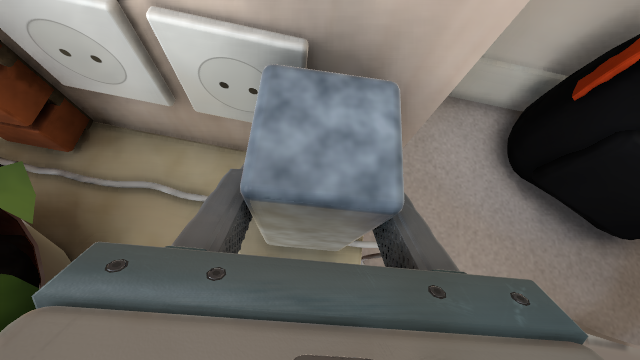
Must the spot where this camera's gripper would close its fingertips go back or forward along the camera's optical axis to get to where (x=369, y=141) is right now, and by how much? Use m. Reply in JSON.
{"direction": "back", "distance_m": 0.088}

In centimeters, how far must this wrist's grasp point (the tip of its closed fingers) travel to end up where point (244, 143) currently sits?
9.7

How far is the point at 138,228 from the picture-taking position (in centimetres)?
24.2

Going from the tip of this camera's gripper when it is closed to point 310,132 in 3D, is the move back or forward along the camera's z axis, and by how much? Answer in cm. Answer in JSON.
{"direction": "back", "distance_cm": 9.0}

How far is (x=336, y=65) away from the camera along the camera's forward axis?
159 millimetres

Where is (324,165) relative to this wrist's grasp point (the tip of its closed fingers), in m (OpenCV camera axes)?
(0.006, 0.002, -0.094)

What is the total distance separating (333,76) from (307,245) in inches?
5.48

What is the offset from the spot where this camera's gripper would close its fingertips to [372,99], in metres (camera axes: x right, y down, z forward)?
(0.029, -0.030, -0.079)

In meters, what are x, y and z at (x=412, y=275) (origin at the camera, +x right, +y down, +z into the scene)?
(0.027, 0.028, 0.078)

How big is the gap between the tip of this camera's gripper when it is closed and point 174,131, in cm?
15.7

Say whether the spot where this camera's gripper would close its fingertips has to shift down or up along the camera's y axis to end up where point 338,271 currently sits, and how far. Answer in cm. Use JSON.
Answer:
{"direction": "down", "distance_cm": 3.4}

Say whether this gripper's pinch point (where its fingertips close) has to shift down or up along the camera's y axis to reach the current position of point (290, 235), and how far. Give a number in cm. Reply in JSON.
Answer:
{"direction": "down", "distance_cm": 4.6}

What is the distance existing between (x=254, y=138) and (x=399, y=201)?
0.217 ft

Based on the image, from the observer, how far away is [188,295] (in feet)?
0.204

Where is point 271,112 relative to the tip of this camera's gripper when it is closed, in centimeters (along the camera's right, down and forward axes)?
(-1.7, -2.1, -8.8)

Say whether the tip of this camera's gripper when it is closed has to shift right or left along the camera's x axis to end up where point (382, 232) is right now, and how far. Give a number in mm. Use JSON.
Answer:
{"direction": "right", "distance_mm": 37}

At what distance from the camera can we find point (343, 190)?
0.363ft

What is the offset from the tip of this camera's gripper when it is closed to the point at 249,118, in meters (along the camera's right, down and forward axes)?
(-0.050, -0.039, 0.001)

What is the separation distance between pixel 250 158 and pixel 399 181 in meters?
0.063

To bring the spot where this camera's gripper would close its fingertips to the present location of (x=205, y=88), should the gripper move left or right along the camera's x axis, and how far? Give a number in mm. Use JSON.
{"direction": "left", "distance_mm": 73}
